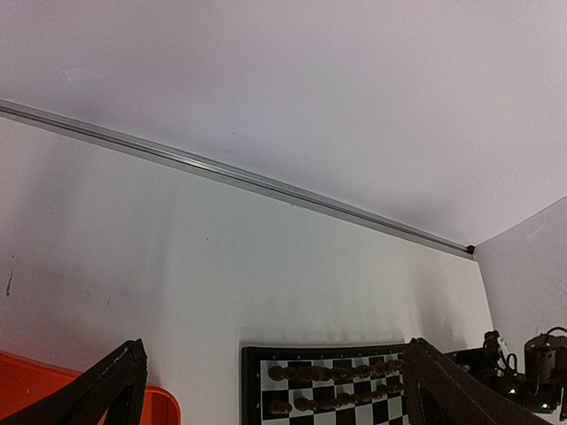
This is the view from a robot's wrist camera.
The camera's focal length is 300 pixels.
| measured fingertip distance to the board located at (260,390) (inches) | 8.5 |
| left or right from the jaws to the orange tray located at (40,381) | left |
| Up/down (gripper camera) from the gripper axis to the orange tray | down |
| forward gap from fingertips along the approach axis to the orange tray (inches) | 1.2 |
